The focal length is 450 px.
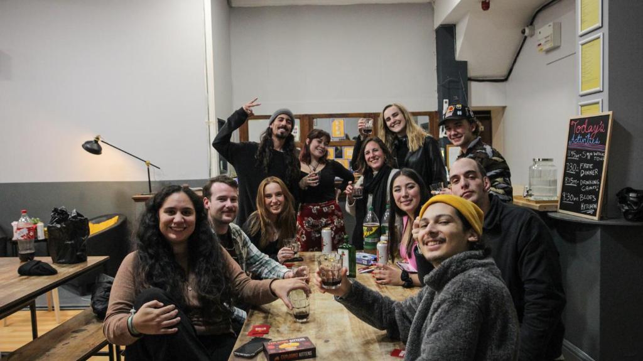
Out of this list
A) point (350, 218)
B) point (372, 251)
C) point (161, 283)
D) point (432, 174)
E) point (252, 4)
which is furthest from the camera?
point (252, 4)

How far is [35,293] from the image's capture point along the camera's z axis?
2.41 m

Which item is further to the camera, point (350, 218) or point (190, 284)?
point (350, 218)

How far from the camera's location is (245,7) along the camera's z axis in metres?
7.14

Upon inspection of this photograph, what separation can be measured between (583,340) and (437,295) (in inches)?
89.8

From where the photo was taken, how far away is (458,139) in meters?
2.88

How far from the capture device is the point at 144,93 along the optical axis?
19.3 ft

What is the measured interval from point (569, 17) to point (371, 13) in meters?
2.88

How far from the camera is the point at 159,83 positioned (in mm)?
5875

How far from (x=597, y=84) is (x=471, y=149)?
935mm

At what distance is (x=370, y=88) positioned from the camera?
7.28 metres

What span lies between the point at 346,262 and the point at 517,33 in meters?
5.72

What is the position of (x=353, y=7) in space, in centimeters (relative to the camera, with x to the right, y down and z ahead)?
(52, -277, 720)

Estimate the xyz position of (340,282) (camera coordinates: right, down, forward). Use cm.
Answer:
(7, 37, 161)

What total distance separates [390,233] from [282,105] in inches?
197

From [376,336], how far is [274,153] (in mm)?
2170

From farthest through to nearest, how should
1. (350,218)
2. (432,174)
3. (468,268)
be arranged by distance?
(350,218) → (432,174) → (468,268)

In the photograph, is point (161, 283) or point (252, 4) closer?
point (161, 283)

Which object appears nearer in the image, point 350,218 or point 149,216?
point 149,216

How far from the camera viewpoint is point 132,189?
5.89m

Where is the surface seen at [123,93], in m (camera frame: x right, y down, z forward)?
(-2.59, -1.14, 5.88)

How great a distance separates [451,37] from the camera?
7.01 metres

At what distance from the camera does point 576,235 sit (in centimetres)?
296
